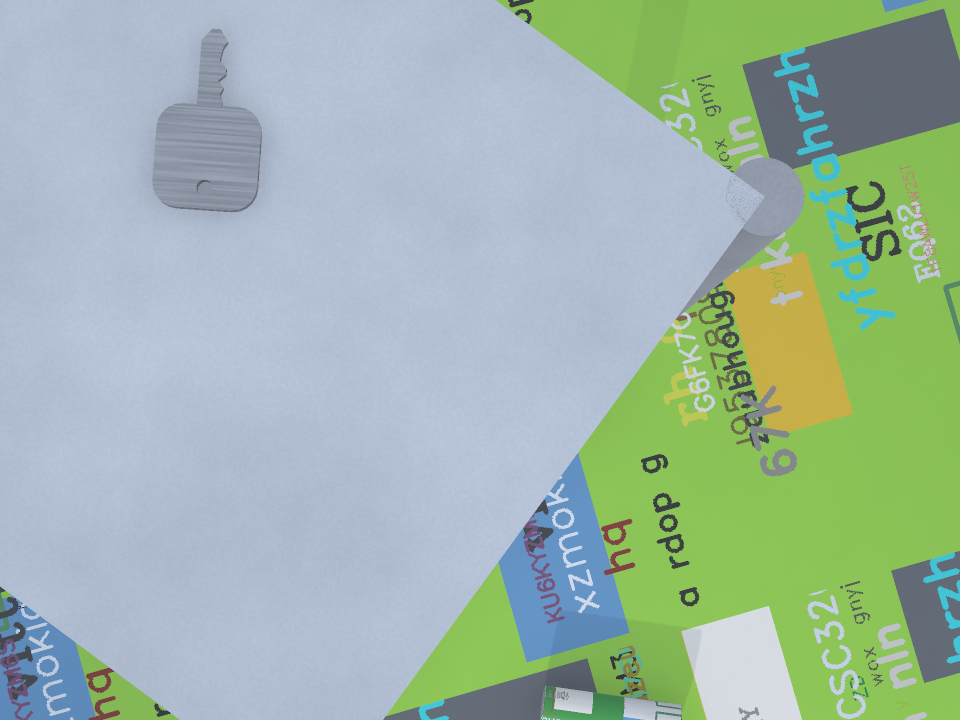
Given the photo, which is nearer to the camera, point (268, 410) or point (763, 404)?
point (268, 410)

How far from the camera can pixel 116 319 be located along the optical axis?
57.1 cm

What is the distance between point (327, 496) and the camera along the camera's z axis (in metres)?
0.569

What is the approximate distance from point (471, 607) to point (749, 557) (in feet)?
0.478

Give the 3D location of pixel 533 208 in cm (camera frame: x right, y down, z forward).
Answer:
(1.3, -3.8, 57.5)

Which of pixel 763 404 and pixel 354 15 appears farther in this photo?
pixel 763 404

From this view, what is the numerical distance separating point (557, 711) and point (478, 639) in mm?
57

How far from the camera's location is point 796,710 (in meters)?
1.173

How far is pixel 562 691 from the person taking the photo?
3.789ft

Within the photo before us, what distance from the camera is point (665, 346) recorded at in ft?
3.884

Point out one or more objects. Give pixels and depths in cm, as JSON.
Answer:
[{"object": "key", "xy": [208, 144], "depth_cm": 57.1}]

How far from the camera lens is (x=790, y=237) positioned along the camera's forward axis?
1.189 meters

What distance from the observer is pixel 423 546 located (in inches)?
22.39

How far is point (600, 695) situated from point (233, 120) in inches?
25.21

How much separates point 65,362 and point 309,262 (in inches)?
2.59

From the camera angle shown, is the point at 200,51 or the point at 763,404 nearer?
the point at 200,51

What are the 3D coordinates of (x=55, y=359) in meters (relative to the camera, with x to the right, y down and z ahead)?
(-0.106, 0.000, 0.570)

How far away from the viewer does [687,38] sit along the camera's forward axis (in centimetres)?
119.5
